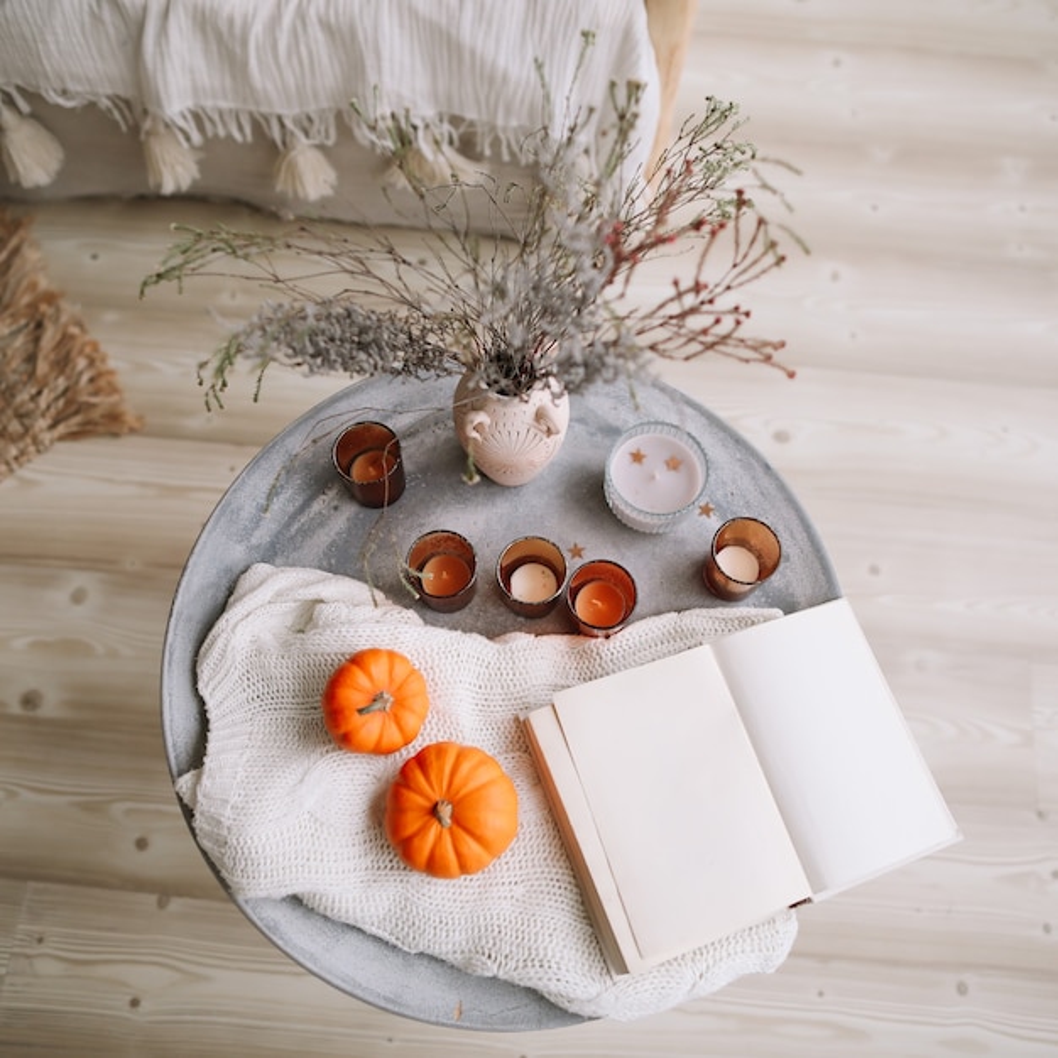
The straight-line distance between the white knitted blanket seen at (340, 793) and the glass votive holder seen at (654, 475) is 354 mm.
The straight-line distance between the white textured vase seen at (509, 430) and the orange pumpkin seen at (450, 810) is 271 mm.
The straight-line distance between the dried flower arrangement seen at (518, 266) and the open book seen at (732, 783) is 390 mm.
